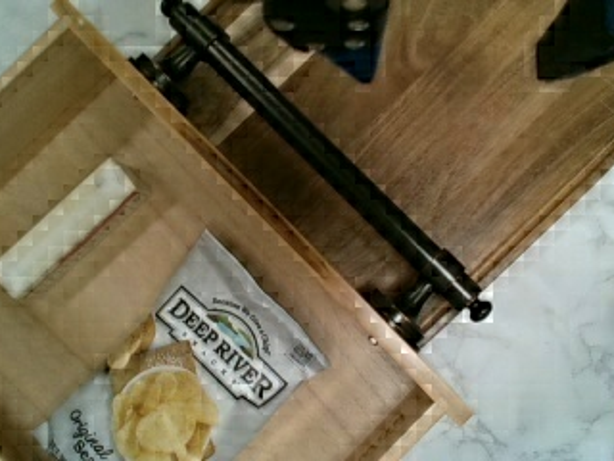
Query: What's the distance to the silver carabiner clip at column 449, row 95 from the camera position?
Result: This photo doesn't show any silver carabiner clip.
